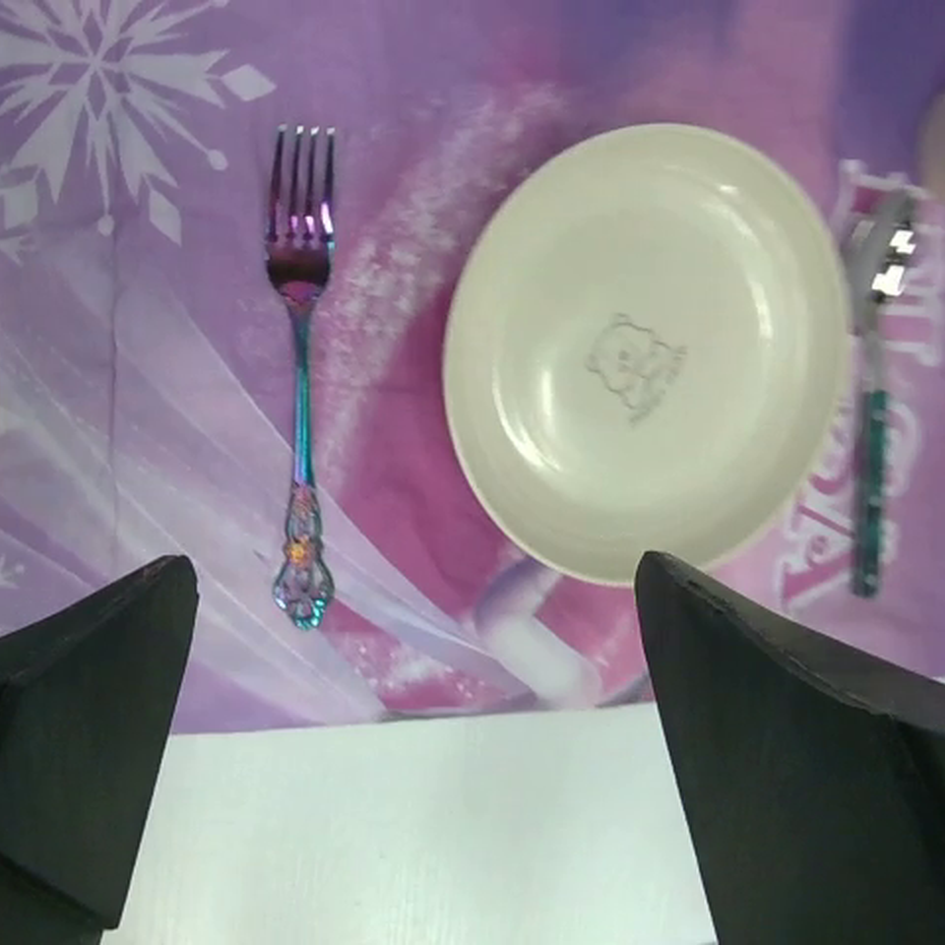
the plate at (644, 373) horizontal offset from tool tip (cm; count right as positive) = +11
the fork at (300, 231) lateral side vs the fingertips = left
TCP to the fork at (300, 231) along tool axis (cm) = 19
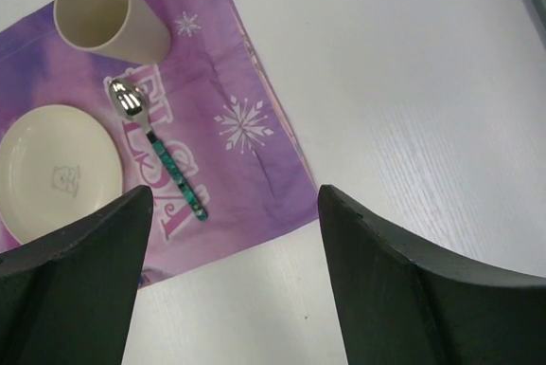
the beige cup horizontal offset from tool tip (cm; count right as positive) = -16
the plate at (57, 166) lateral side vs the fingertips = left
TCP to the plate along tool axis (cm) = 22
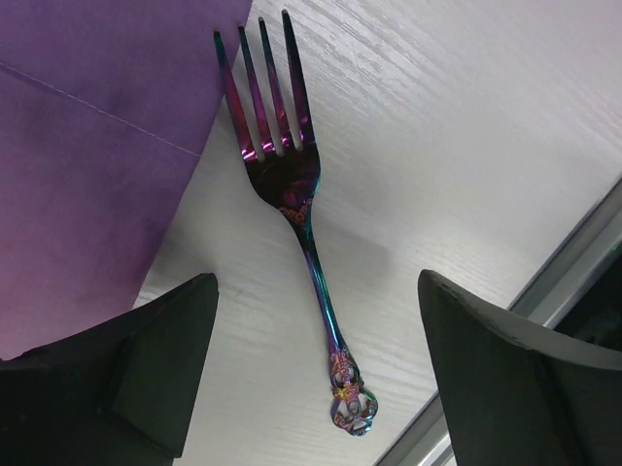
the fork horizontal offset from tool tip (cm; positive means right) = -1
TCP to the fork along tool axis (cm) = 2
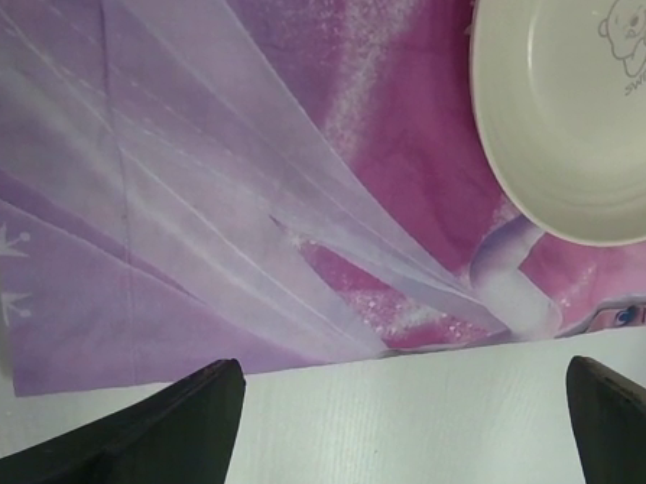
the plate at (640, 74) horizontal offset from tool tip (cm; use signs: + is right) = +11
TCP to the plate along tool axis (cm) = 17
